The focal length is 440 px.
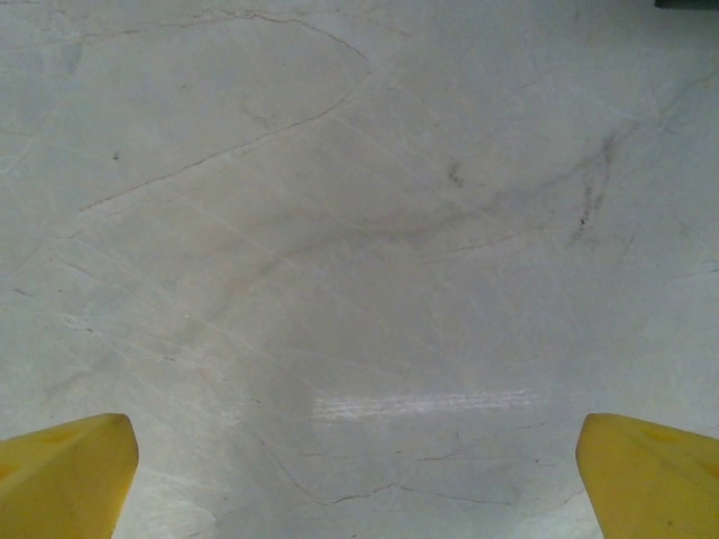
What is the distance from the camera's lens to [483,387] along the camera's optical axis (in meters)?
0.19

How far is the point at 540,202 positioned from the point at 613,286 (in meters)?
0.05

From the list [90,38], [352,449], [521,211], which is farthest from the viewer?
[352,449]

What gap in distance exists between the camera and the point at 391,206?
6.71 inches

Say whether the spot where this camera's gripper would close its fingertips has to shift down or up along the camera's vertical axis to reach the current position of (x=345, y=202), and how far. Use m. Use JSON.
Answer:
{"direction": "up", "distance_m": 0.061}

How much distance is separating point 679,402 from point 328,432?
16.4cm

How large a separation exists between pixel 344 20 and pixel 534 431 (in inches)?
7.47

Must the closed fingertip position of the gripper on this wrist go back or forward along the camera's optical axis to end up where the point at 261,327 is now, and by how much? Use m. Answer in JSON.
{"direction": "forward", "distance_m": 0.085}

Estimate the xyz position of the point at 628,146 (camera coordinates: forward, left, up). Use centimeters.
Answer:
(17.2, -10.9, 4.9)

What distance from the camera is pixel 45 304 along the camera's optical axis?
0.17 meters

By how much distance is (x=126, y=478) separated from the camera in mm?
91

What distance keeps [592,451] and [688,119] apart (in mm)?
152

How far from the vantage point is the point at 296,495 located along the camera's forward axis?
0.20 meters

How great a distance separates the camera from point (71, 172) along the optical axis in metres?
0.16

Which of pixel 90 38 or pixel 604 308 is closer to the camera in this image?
pixel 90 38

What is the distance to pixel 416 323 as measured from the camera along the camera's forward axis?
18.4 centimetres

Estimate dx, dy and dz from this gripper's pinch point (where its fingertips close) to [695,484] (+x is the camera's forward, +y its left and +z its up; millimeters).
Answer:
(-29, -49, 4)

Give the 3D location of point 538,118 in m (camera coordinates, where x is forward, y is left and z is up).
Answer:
(0.167, -0.071, 0.058)

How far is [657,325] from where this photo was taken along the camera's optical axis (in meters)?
0.19

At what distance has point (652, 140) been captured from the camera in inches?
6.80

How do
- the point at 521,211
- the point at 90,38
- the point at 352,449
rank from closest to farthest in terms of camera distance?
1. the point at 90,38
2. the point at 521,211
3. the point at 352,449

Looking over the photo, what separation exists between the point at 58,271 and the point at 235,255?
67 mm

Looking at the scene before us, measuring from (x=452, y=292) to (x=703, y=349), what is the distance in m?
0.12

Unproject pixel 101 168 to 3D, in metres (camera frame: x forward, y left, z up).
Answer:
(0.158, 0.091, 0.037)

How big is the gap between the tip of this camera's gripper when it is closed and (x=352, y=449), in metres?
0.11
